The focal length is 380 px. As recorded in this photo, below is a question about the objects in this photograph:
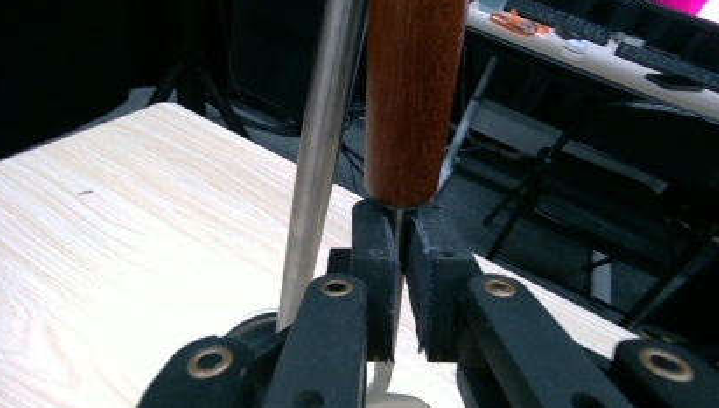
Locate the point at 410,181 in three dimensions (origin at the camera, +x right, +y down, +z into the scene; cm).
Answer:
(1.2, -0.6, 9.2)

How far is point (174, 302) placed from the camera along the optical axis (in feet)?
1.208

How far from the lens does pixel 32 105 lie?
106.6cm

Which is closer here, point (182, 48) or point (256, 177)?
point (256, 177)

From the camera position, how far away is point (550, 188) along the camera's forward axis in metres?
1.121

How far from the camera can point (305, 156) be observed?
0.171 meters

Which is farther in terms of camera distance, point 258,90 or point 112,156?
point 258,90

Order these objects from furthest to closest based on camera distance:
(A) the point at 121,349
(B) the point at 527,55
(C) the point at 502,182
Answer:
(C) the point at 502,182 → (B) the point at 527,55 → (A) the point at 121,349

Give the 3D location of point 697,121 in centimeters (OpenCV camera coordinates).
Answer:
(69.8, -17.0, 77.7)

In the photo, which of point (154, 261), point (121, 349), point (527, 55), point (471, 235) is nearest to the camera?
point (121, 349)

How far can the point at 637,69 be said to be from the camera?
42.11 inches

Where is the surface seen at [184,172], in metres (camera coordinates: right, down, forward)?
(-0.235, -0.042, 0.512)

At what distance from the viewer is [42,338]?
0.319 meters

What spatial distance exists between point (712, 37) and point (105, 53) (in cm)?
197.5

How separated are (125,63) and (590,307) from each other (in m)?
1.931

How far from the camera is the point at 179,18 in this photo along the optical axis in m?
1.273

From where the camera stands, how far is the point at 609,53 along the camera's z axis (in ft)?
3.768

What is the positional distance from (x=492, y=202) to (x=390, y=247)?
5.951 feet

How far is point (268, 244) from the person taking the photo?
45.0cm

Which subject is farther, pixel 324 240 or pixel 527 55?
pixel 527 55

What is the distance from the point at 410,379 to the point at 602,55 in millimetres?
1182

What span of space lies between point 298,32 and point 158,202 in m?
1.268
